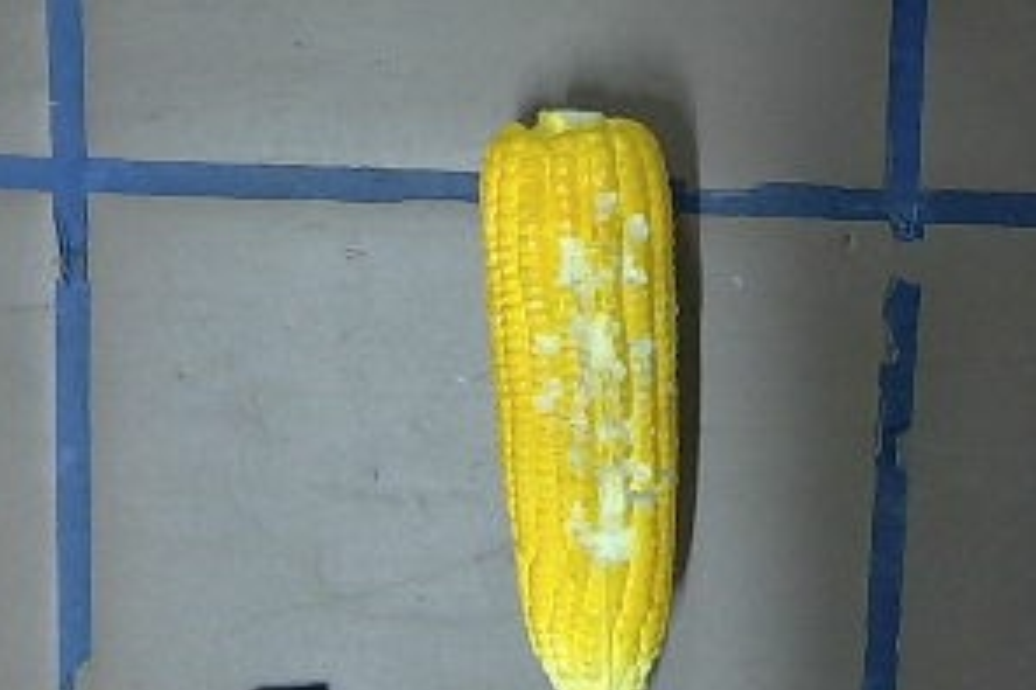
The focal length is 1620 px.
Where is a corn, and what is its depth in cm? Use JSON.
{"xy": [579, 218], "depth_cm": 41.4}
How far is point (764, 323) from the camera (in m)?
0.467
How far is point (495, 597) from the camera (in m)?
0.479
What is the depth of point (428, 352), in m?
0.469
